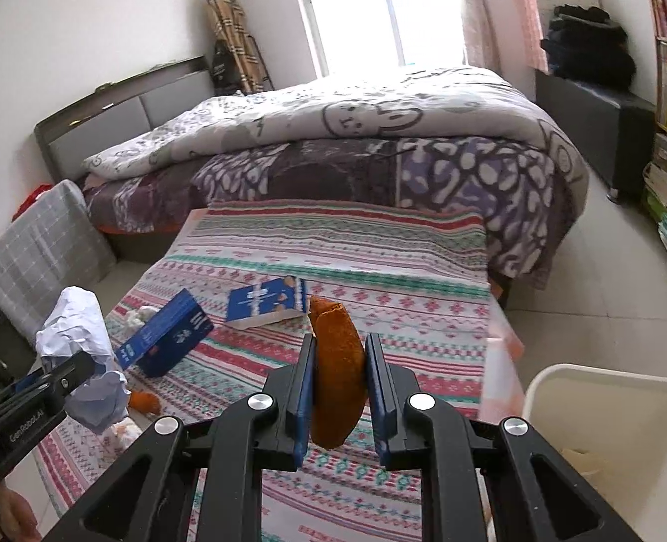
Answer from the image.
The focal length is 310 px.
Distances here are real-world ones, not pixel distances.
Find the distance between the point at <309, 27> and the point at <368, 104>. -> The real-world distance between the point at <309, 27> and the point at <368, 104> is approximately 90.5 in.
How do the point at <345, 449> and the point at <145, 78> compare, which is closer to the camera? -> Of the point at <345, 449> and the point at <145, 78>, the lower depth value goes to the point at <345, 449>.
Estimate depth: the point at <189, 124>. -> The point at <189, 124> sits 57.6 in from the camera.
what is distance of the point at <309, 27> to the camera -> From where the picture was taken, the point at <309, 27> is about 79.6 in away.
